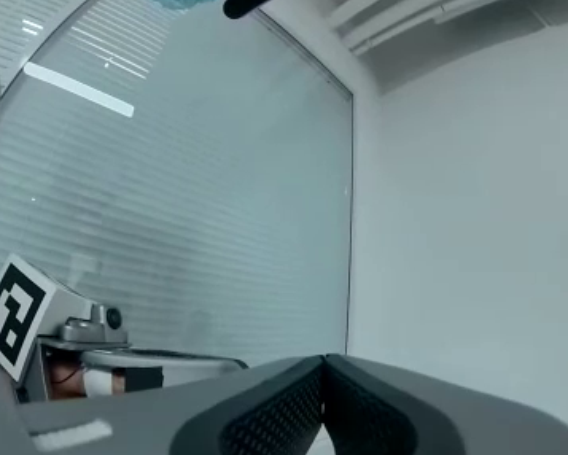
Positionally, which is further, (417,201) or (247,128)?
(417,201)

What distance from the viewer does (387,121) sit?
50.02 inches

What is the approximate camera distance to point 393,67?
1.344 metres

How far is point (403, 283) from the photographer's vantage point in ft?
3.145

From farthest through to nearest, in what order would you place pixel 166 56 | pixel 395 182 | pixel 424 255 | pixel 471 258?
pixel 395 182 → pixel 424 255 → pixel 471 258 → pixel 166 56

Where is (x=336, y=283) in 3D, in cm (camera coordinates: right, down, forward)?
(18.3, 20.1, 82.2)

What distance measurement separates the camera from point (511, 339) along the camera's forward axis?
1.845 feet

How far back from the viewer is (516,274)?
0.614 meters

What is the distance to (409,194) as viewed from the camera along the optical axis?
1.051 m

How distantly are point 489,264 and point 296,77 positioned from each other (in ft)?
3.534

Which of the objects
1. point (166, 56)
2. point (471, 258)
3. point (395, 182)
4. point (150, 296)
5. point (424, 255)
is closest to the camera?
point (150, 296)

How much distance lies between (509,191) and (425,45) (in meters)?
1.166

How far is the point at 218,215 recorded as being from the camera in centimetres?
62.2

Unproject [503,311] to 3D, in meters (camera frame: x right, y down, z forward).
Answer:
(0.783, 0.301, 0.615)

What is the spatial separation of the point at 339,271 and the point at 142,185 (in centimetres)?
66.3

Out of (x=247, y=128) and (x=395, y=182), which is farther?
(x=395, y=182)

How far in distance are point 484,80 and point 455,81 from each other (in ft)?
0.515

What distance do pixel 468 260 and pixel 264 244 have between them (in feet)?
2.579

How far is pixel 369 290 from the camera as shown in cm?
89.6

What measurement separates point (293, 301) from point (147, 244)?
42.4cm

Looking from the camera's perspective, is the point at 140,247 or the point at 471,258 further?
the point at 471,258

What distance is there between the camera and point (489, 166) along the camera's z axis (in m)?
0.782

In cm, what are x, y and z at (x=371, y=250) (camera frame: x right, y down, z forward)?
(36.4, 9.5, 95.3)
